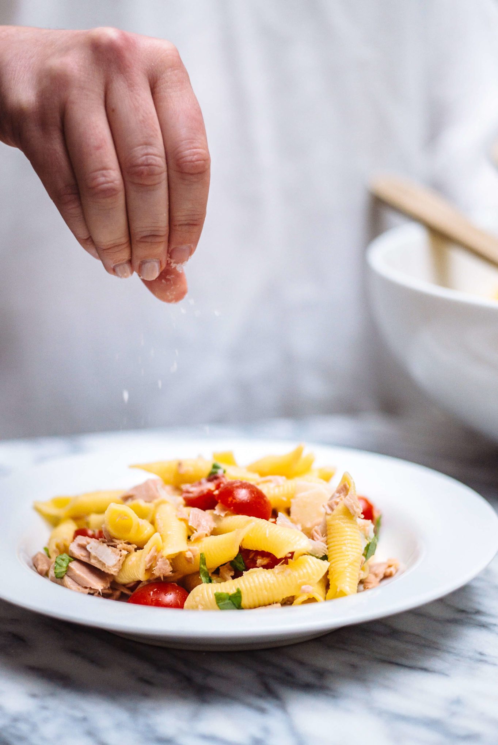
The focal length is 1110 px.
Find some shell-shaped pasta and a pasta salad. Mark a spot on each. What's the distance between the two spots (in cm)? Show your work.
Shell-shaped pasta: pixel (262, 585), depth: about 43.4 cm
Pasta salad: pixel (217, 537), depth: about 45.5 cm
Difference in the image plane: about 2.4 cm
Depth difference = 45.5 - 43.4 = 2.1 cm
Distance = sqrt(difference in the image plane^2 + depth difference^2) = sqrt(2.4^2 + 2.1^2) = 3.2 cm
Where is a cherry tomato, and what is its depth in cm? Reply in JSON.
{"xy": [159, 595], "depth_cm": 44.6}
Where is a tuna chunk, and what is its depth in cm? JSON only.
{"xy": [98, 553], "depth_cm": 46.1}
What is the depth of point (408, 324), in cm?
60.9
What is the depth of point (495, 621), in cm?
46.3
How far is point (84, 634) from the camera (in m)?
0.446
